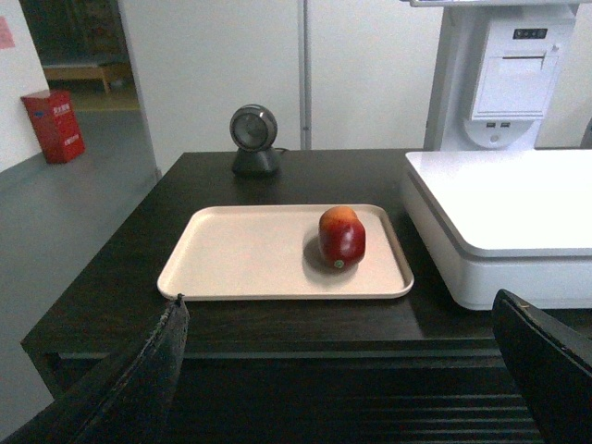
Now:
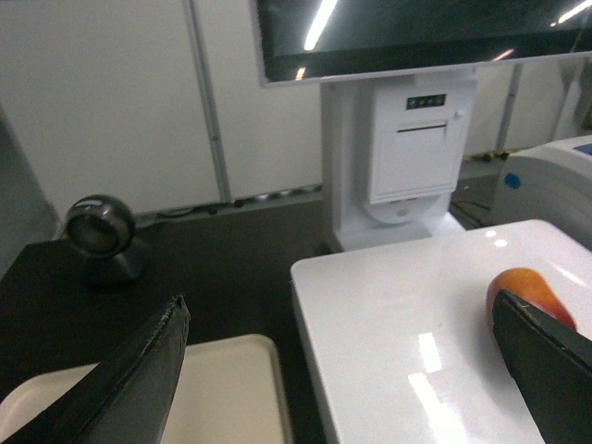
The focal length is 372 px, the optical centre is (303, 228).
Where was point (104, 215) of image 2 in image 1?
[261, 116]
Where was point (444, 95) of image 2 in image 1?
[545, 30]
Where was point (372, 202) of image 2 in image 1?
[473, 118]
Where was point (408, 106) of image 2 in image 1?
[514, 36]
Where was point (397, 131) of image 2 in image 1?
[502, 58]
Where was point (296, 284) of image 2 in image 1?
[410, 160]
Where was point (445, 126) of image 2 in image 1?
[543, 57]
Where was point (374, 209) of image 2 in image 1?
[471, 131]
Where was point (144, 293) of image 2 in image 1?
[278, 182]
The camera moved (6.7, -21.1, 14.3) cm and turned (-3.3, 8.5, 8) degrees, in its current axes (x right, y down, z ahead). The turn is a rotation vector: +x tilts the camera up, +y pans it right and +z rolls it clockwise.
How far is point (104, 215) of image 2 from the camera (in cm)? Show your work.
In image 1: (261, 116)
Lens distortion: small
Without the rotation = (261, 116) rotated by (3.3, -8.5, -8) degrees = (185, 100)
Disparity in y = 100 − 215 = -115 px
Pixels from centre = 100 − 228 = -128 px
Depth = (focal length × move down − pixels from centre × move ahead) ÷ disparity = (372 × (-21.1) − (-128) × 14.3) ÷ (-115) = (-7849.2 − (-1830.4)) ÷ (-115) = -6018.8 ÷ (-115) = 52.3 cm
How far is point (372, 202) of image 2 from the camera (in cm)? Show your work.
In image 1: (473, 118)
Lens distortion: small
Without the rotation = (473, 118) rotated by (3.3, -8.5, -8) degrees = (395, 82)
Disparity in y = 82 − 202 = -120 px
Pixels from centre = 82 − 228 = -146 px
Depth = (focal length × move down − pixels from centre × move ahead) ÷ disparity = (372 × (-21.1) − (-146) × 14.3) ÷ (-120) = (-7849.2 − (-2087.8)) ÷ (-120) = -5761.4 ÷ (-120) = 48.0 cm
